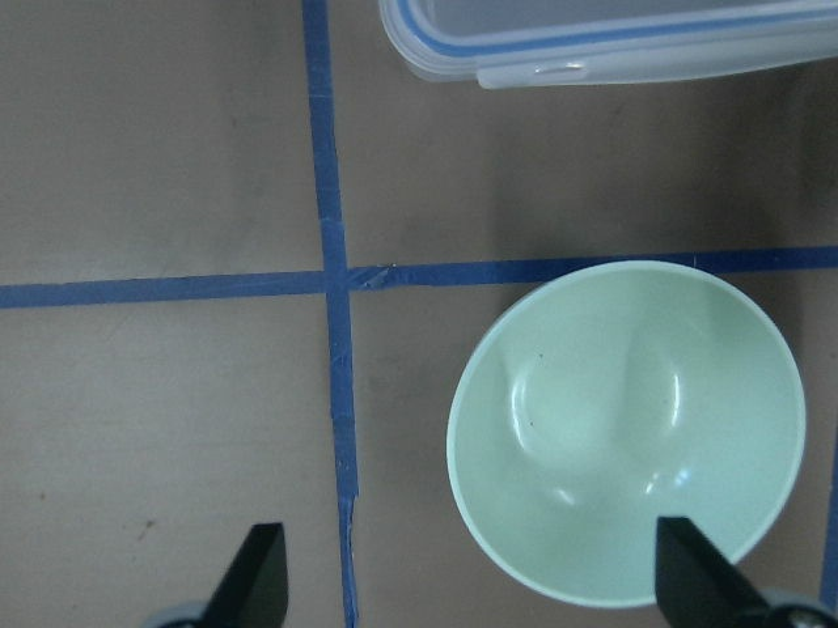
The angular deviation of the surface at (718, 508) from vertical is 21°.
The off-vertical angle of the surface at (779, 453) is 27°.
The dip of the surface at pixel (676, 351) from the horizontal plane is 43°.
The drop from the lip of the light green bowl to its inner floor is 0.05 meters.
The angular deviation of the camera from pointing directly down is 11°.
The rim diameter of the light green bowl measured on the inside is 0.13 meters.
